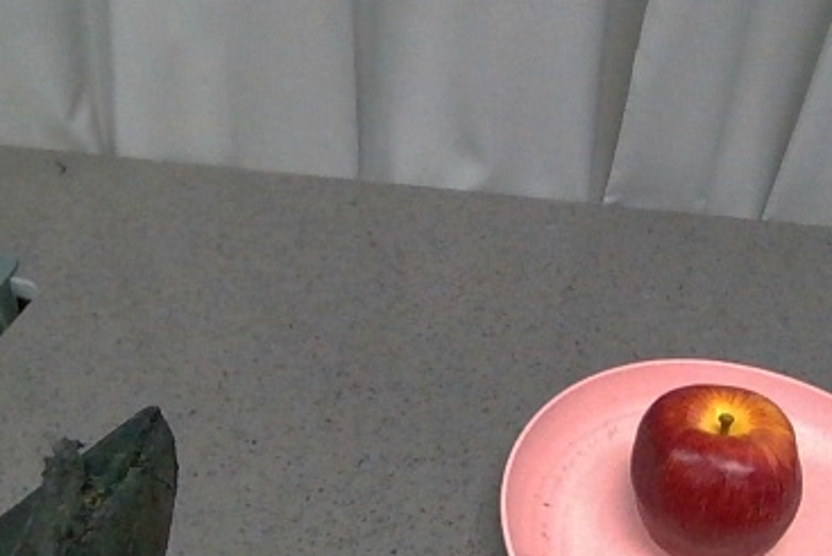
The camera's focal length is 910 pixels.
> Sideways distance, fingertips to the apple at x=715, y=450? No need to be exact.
Right by 102 mm.
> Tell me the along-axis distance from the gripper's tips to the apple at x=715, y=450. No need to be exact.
~223 mm.
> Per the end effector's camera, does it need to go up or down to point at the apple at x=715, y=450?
Down.
